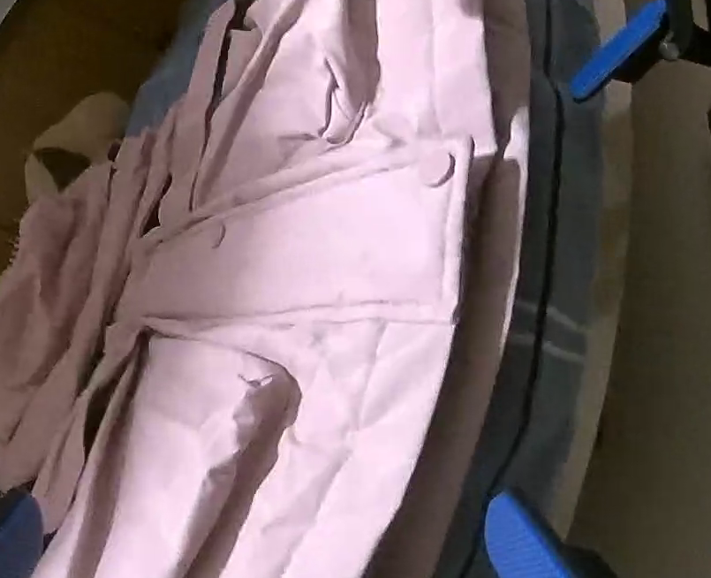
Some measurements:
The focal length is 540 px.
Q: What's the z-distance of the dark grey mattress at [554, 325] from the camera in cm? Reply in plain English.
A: I'd say 21.3 cm.
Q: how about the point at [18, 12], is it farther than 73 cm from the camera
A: yep
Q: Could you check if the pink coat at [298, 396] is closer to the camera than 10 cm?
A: nope
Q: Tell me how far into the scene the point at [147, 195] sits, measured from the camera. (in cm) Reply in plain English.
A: 49.9 cm from the camera.
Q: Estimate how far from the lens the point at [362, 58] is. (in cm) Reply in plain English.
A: It's about 24.1 cm away.
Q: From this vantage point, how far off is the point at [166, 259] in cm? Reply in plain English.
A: About 36.2 cm.
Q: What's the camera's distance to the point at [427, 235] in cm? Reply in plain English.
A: Depth: 19.1 cm.
